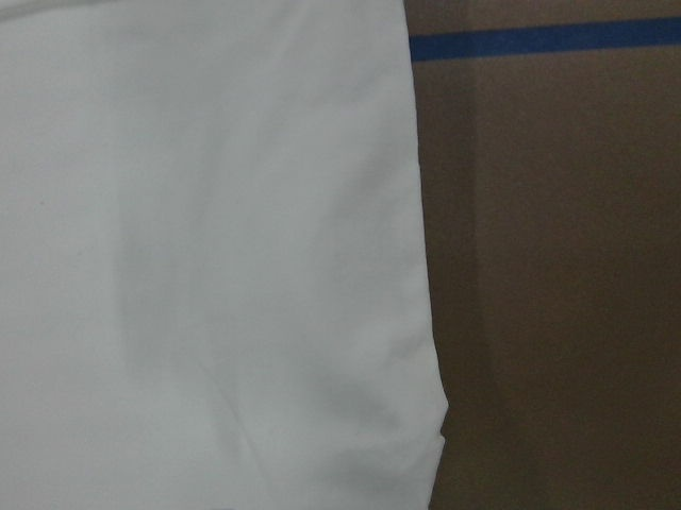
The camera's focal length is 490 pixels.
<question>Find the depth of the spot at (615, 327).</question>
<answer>18.3 centimeters</answer>
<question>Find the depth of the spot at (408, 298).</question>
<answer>19.1 centimeters</answer>
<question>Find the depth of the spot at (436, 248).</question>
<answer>19.0 centimeters</answer>
